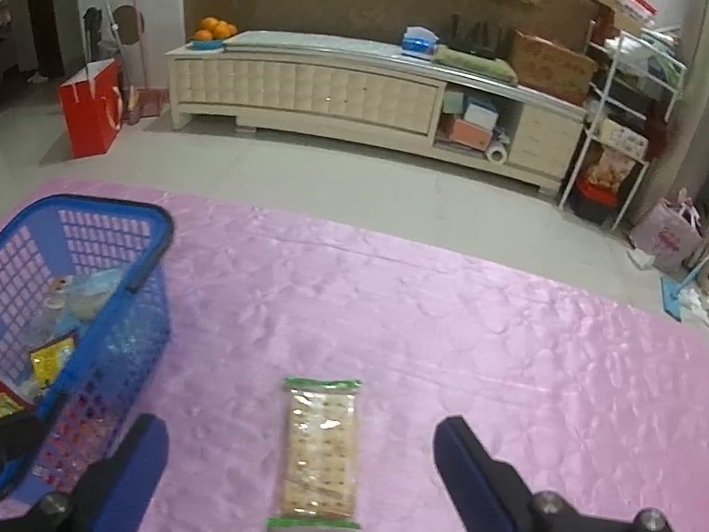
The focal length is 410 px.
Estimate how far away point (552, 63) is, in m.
1.070
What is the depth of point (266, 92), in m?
1.448
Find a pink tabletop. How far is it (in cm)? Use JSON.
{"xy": [498, 358], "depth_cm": 37.8}
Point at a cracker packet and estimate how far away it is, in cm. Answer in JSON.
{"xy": [318, 458], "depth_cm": 29.7}
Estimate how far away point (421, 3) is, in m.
1.276
